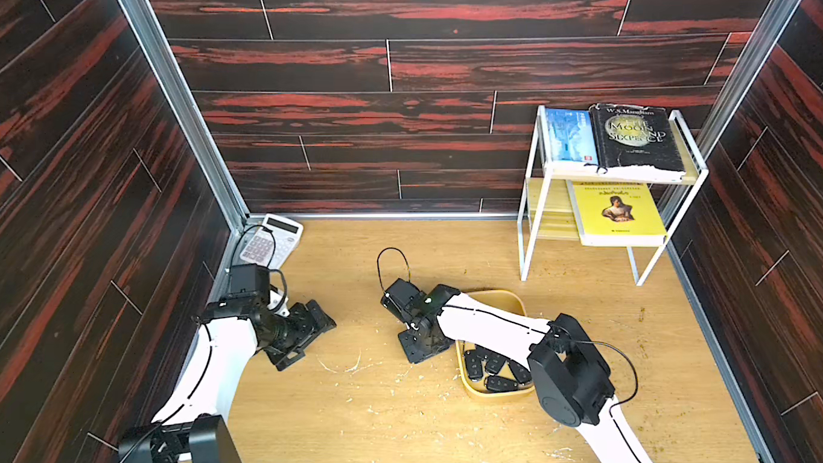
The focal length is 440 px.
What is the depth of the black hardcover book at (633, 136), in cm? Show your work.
Edge pixels: (592, 137), (674, 135)
Actual size ≈ 16.0 cm
Apparent size = √((674 − 592)² + (137 − 135)²) = 82 px
Distance = focal length × actual size ÷ apparent size = 440 × 16.0 ÷ 82 = 85.9 cm
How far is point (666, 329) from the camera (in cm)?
101.7
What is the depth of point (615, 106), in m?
0.947
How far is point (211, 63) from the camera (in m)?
0.916
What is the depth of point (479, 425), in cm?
87.5
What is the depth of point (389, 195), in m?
1.216
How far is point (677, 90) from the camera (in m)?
0.964
